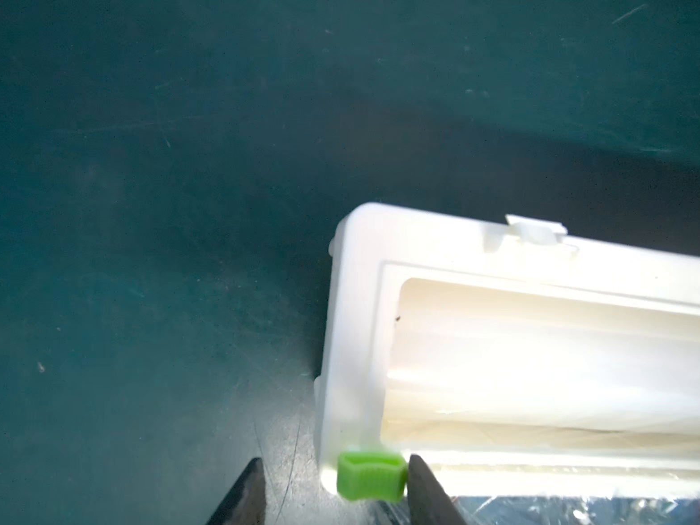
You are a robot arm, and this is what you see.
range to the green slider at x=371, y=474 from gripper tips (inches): 0.5
